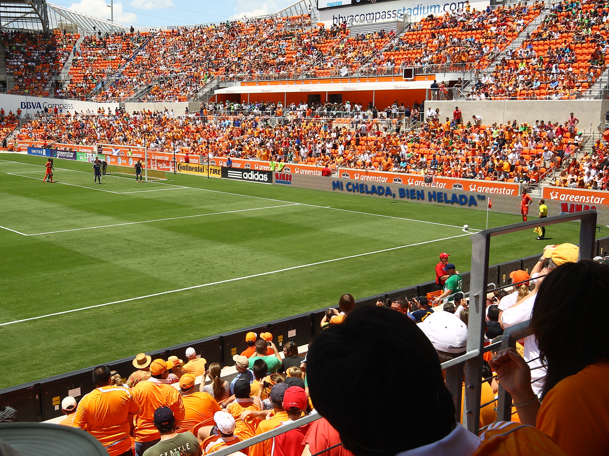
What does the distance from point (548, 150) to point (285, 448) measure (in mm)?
32201

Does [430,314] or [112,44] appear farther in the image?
[112,44]

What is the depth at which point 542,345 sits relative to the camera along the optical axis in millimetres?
2831

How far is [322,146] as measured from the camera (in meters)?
42.9

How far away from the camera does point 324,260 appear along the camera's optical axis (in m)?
20.3

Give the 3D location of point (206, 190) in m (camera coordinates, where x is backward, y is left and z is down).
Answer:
(-36.07, 5.57, -2.12)

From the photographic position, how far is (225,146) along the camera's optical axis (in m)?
48.6

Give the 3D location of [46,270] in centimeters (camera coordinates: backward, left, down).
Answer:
(-1811, 745, 123)

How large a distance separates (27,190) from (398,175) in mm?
19716

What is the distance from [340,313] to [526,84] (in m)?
32.6

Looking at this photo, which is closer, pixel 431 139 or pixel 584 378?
pixel 584 378

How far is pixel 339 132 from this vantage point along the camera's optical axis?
4396cm

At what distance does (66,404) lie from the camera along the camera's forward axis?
786cm

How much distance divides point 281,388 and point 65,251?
51.4 ft

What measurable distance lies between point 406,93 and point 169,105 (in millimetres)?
23122

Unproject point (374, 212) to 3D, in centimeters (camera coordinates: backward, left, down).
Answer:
(-2948, -306, -68)

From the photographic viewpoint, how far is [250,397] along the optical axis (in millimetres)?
7671

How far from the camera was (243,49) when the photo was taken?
210 feet

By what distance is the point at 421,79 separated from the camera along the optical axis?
1807 inches

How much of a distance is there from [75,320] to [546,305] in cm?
1306

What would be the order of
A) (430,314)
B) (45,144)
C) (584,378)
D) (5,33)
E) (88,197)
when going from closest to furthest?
1. (584,378)
2. (430,314)
3. (88,197)
4. (45,144)
5. (5,33)

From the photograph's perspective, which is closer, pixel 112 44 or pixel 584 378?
pixel 584 378

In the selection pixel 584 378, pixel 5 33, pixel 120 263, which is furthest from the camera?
pixel 5 33
